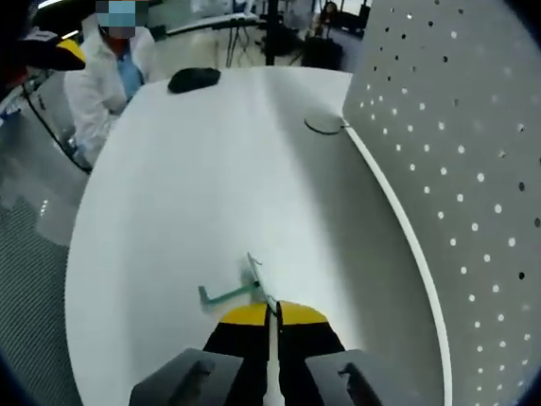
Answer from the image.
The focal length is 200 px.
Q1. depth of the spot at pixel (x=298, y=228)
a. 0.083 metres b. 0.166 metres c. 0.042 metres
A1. b. 0.166 metres

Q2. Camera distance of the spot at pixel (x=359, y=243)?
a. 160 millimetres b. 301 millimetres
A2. a. 160 millimetres

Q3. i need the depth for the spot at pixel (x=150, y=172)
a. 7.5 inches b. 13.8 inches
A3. a. 7.5 inches

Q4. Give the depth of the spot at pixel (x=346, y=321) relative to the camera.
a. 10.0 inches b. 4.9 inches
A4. b. 4.9 inches

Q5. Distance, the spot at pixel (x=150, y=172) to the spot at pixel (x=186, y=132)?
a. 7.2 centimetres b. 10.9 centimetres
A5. a. 7.2 centimetres

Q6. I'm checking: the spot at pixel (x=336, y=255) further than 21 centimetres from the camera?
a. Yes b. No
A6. b. No

